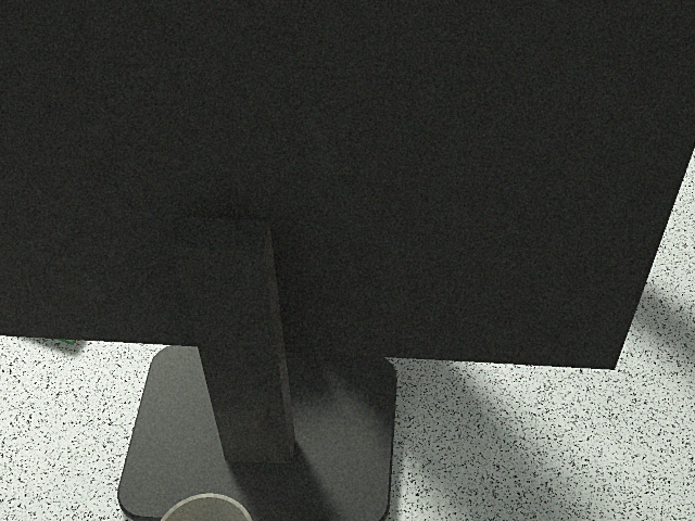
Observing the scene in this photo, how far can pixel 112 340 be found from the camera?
0.712m

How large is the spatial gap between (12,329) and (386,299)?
0.281 meters

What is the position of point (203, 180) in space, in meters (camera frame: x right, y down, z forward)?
(-0.086, -0.048, 0.572)

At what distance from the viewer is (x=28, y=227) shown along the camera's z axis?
619 mm

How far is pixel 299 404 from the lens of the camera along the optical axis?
2.692ft

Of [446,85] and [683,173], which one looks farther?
[683,173]

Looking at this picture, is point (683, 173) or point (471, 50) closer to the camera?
point (471, 50)

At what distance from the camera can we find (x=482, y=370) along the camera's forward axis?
2.790ft

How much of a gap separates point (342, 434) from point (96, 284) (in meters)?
0.254

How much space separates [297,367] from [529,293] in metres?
0.282

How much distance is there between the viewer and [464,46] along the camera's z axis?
0.479 metres

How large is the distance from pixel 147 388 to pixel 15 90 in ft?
1.203

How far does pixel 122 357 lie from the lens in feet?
2.845

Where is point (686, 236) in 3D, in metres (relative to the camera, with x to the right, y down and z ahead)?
(0.344, -0.025, 0.949)

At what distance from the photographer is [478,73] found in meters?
0.492

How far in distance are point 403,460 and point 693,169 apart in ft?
1.549

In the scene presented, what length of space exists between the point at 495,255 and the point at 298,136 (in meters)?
0.153

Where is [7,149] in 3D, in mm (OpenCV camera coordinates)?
(-199, -65, 566)

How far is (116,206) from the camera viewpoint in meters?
0.597

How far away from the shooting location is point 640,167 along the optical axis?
20.97 inches
